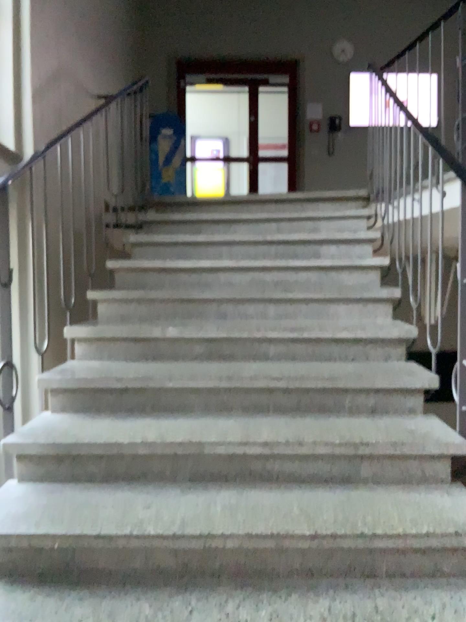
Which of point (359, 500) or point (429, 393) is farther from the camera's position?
point (429, 393)

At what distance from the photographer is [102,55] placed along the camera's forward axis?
14.2ft

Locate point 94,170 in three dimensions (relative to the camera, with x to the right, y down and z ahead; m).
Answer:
(-0.79, -0.77, 2.98)

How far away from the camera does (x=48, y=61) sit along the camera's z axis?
3.00 metres

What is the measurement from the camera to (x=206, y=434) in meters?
1.86

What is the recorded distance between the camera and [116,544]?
5.07 ft

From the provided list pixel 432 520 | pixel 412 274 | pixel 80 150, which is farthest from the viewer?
pixel 80 150

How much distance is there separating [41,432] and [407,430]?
1337mm

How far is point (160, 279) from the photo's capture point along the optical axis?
300cm

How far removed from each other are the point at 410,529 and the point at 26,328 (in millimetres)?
1724

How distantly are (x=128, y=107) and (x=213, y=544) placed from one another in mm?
2939

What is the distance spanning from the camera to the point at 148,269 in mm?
3064

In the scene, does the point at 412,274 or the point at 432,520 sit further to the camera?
the point at 412,274

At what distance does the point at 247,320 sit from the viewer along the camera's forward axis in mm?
2533

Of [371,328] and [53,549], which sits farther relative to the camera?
[371,328]

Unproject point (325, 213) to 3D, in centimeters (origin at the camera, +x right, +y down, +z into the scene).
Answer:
(64, -62, 354)

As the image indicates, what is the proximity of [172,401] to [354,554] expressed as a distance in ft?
2.99

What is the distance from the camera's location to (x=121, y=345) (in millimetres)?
2422

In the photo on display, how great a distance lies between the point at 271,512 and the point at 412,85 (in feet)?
9.87

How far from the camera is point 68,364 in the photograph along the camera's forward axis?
2.27 m

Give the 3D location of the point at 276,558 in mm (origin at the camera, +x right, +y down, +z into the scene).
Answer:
(133, 758, 1544)

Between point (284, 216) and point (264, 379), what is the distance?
1.70 meters

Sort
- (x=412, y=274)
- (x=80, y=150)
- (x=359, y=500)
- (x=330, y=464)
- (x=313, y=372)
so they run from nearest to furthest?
(x=359, y=500) < (x=330, y=464) < (x=313, y=372) < (x=412, y=274) < (x=80, y=150)
